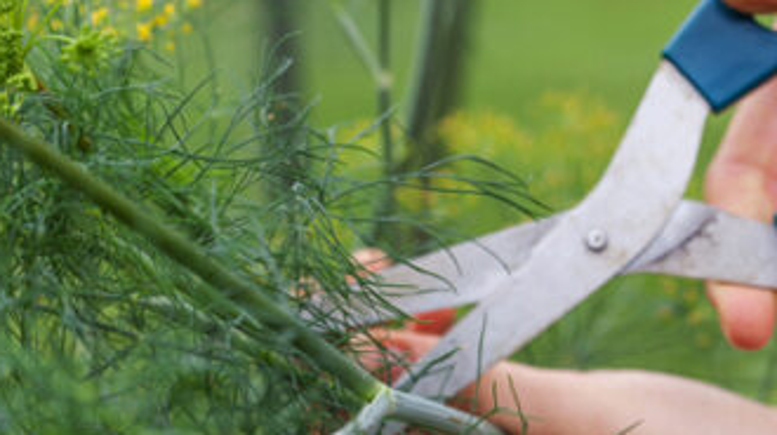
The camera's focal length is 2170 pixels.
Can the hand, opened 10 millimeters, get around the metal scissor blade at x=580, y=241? Nope.
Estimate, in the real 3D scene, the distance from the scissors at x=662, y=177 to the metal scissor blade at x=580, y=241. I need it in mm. 28
